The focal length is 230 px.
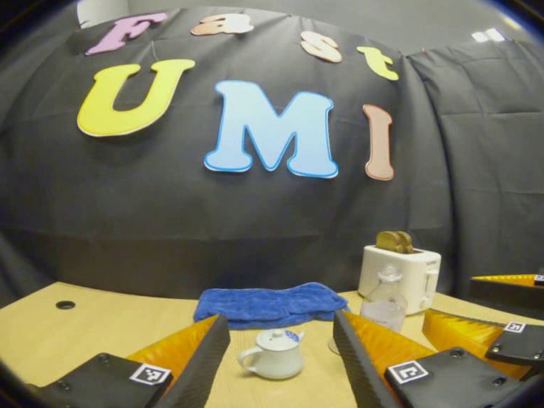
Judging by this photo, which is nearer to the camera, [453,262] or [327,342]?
[327,342]

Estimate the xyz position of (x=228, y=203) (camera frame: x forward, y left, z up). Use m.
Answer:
(0.568, 0.111, 0.002)

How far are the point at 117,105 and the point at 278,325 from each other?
2.583 ft

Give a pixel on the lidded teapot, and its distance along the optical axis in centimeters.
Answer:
[273, 355], 24.1 centimeters

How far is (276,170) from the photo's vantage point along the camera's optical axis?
1.978ft

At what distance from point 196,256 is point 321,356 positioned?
399 millimetres

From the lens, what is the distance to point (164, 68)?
0.540 m

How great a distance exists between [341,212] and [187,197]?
0.435 metres

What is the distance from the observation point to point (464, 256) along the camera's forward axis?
595mm

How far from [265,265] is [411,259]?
1.211 ft

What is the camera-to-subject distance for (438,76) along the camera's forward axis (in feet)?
2.309

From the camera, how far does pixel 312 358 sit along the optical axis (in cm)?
29.3

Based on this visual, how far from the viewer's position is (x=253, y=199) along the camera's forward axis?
0.584 meters

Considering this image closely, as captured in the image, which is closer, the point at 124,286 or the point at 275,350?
the point at 275,350

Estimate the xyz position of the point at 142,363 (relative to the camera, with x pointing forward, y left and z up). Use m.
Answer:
(0.063, 0.060, -0.079)

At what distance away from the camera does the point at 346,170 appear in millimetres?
661

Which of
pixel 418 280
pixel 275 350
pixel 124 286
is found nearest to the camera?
pixel 275 350

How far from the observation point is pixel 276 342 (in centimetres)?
25.5
